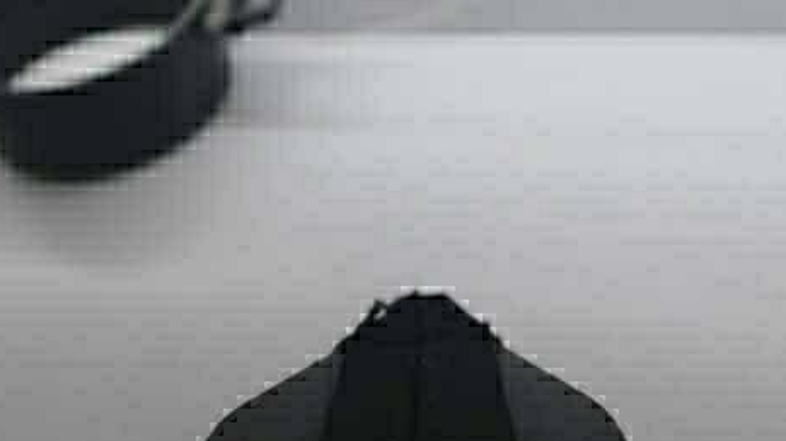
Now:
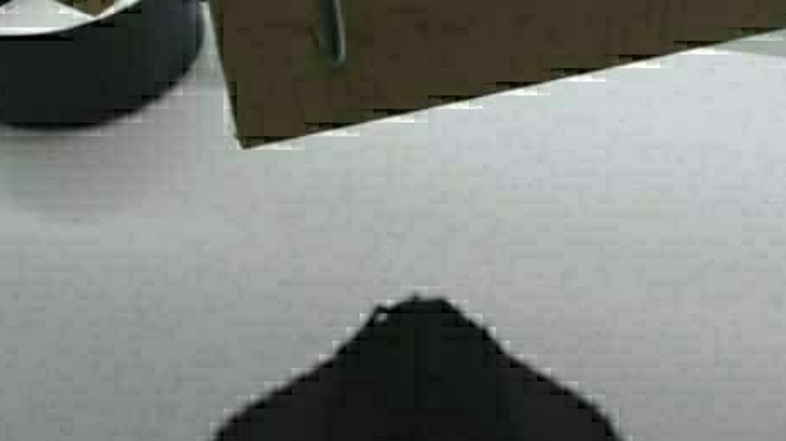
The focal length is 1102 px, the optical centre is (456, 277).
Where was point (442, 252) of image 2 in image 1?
[480, 267]
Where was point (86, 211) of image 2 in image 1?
[118, 257]
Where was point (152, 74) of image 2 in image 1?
[179, 114]
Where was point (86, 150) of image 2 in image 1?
[119, 197]
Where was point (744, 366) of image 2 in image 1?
out of view
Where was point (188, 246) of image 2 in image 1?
[220, 282]
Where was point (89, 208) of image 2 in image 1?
[122, 253]
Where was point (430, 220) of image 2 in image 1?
[466, 235]
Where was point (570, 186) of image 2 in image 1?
[612, 188]
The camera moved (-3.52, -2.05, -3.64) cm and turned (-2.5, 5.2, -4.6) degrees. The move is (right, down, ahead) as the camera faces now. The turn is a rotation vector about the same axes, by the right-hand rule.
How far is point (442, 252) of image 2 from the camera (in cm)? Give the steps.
In image 1: (480, 267)
Lens distortion: small
Corrected for the turn = (480, 267) rotated by (2.5, -5.2, 4.6) degrees = (383, 217)
Shift in x = 383 - 442 = -59 px
Pixels from centre = 383 - 456 = -73 px
Depth = (focal length · move right - pixels from centre · move ahead) / shift = (1102 · (-3.52) - (-73) · (-3.64)) / (-59) = (-3879.04 - 265.72) / (-59) = -4144.76 / (-59) = 70.3 cm
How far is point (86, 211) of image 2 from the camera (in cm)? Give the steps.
In image 1: (118, 257)
Lens distortion: small
Corrected for the turn = (118, 257) rotated by (2.5, -5.2, 4.6) degrees = (9, 175)
Shift in x = 9 - 86 = -77 px
Pixels from centre = 9 - 456 = -447 px
Depth = (focal length · move right - pixels from centre · move ahead) / shift = (1102 · (-3.52) - (-447) · (-3.64)) / (-77) = (-3879.04 - 1627.08) / (-77) = -5506.12 / (-77) = 71.5 cm
